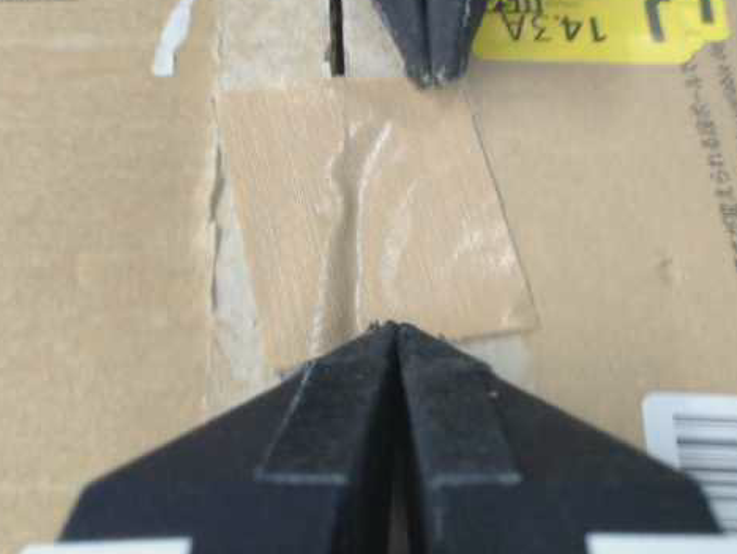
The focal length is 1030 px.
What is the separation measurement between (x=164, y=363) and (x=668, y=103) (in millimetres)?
114

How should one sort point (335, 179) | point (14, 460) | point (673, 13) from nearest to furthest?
point (14, 460)
point (335, 179)
point (673, 13)

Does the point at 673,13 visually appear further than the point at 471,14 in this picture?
Yes

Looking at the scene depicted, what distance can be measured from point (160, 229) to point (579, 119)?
0.281 ft

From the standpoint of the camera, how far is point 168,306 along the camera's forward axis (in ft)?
0.588

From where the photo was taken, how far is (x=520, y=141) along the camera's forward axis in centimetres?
20.3

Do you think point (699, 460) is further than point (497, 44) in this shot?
No

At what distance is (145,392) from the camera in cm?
17.1

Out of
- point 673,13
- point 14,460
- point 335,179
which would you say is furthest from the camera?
point 673,13

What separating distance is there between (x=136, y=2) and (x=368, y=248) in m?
0.078

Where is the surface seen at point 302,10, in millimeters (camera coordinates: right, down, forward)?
(-14, -55, 216)

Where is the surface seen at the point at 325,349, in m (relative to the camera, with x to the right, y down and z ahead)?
(-0.007, 0.012, 0.173)

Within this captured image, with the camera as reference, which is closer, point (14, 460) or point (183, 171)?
point (14, 460)

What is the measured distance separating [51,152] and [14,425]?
0.056 meters

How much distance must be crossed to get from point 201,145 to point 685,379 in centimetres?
10.0

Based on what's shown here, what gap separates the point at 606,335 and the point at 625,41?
0.234ft

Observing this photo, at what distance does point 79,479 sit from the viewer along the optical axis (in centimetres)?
16.4

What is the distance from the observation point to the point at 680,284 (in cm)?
18.8

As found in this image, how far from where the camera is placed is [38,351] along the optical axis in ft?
0.574

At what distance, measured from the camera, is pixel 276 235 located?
0.610 feet

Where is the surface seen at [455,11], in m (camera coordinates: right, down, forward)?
(0.015, -0.047, 0.182)

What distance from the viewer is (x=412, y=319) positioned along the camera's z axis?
178 millimetres

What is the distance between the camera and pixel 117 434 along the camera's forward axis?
0.167 meters
